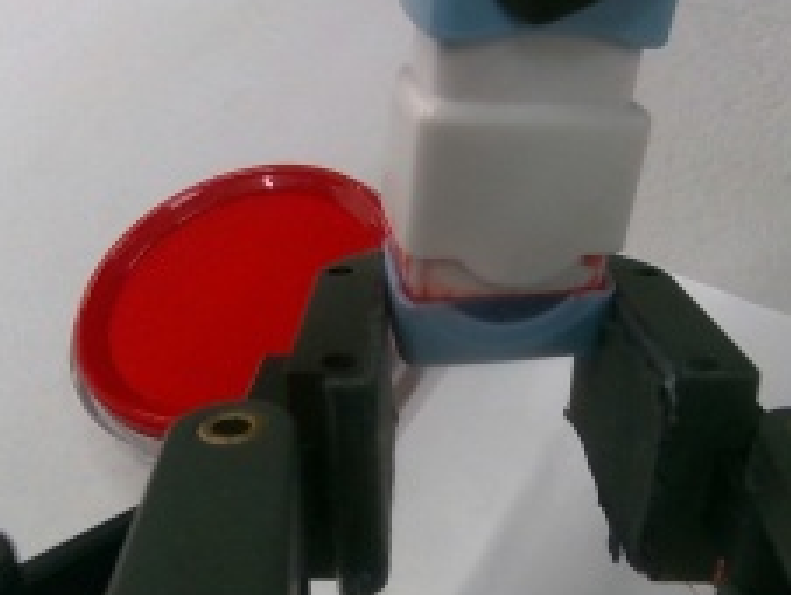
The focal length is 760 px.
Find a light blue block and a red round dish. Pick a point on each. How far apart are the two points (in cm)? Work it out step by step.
Light blue block: pixel (453, 5), depth ≈ 7.2 cm
Red round dish: pixel (204, 274), depth ≈ 17.4 cm
Offset in the image plane ≈ 5.5 cm
Depth offset = 17.4 - 7.2 = 10.2 cm
Straight-line distance = √(offset in the image plane² + depth offset²) = √(5.5² + 10.2²) = 11.6 cm
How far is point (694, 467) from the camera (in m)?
0.08
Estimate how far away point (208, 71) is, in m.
0.24
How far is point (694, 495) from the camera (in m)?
0.08
